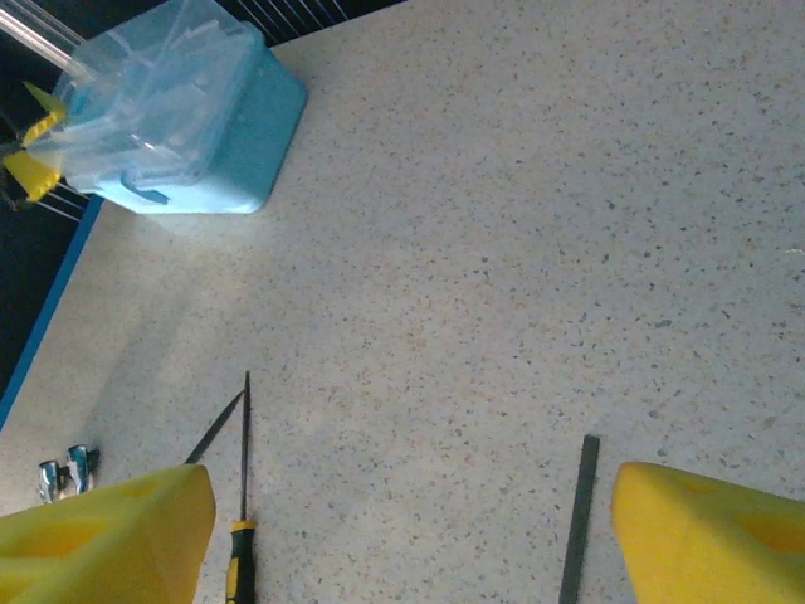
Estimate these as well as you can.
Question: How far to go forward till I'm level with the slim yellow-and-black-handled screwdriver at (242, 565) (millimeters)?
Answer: around 139 millimeters

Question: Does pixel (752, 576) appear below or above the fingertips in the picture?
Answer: below

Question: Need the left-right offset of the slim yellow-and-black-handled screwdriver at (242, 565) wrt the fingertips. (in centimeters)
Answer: 10.6 centimeters to the left

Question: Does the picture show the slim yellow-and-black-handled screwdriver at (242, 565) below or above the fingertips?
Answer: below

